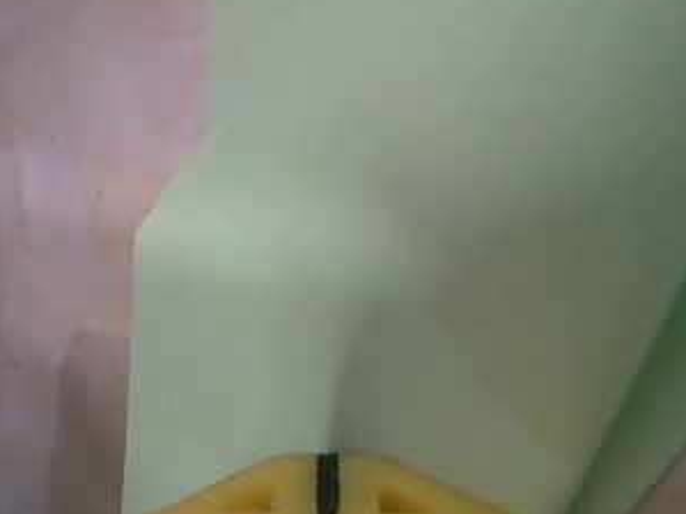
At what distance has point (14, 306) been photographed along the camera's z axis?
13.3cm

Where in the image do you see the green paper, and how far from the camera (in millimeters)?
(579, 19), 69 millimeters

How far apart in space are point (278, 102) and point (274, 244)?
15 mm

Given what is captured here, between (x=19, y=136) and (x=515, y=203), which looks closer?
(x=515, y=203)

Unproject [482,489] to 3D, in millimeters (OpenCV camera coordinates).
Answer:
(13, 21, 86)

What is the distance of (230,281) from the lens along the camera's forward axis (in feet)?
0.33

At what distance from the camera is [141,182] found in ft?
0.35

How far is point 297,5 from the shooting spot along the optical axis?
3.37 inches

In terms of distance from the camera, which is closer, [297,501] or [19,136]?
[297,501]

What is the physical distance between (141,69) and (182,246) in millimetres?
21

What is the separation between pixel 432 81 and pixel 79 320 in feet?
0.22

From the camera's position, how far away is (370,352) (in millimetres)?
90

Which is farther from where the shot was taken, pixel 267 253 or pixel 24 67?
pixel 24 67

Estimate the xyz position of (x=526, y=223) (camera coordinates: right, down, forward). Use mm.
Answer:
(15, -3, 76)

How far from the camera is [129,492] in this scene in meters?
0.12

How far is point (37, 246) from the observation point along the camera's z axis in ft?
0.41

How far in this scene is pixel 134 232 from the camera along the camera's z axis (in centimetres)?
11.1

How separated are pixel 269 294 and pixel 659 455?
42 mm
